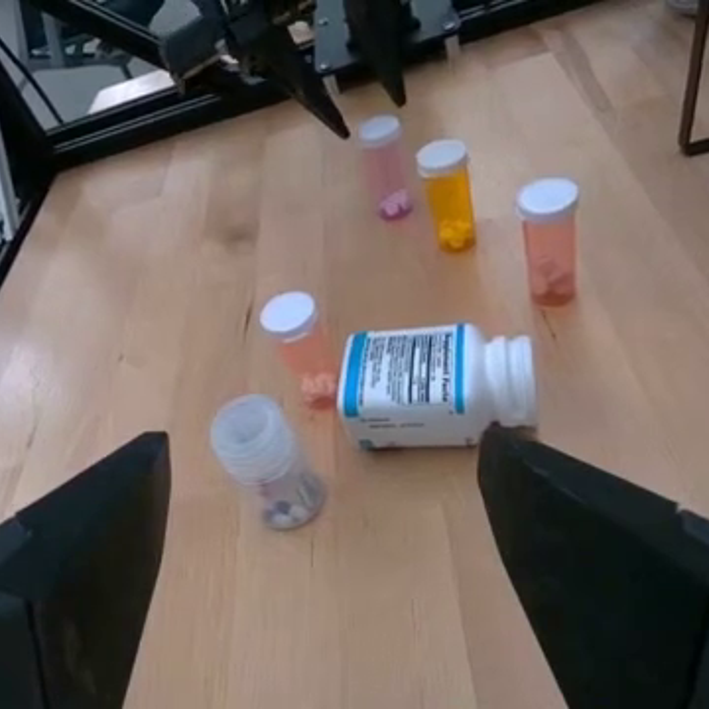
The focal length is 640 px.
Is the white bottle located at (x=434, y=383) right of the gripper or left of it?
I'd say right.

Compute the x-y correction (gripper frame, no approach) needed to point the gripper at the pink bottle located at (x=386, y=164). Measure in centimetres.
5.7 centimeters to the right and 2.7 centimeters up, then it's aligned.

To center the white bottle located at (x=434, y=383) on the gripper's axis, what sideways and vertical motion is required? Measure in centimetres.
Aligning the claw with the white bottle located at (x=434, y=383) in the gripper frame takes 5.6 centimeters to the right and 5.0 centimeters down.

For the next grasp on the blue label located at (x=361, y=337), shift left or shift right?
Right for the blue label located at (x=361, y=337).

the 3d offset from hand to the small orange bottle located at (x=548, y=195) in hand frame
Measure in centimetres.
11.4 centimeters to the right, 2.1 centimeters up and 20.3 centimeters forward.

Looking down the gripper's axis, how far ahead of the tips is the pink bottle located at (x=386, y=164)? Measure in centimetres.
31.4 centimeters ahead.

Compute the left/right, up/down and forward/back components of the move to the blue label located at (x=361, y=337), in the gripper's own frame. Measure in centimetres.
In the end effector's own frame, reaching the blue label located at (x=361, y=337) takes a move of 3.0 centimeters to the right, 4.3 centimeters down and 19.1 centimeters forward.

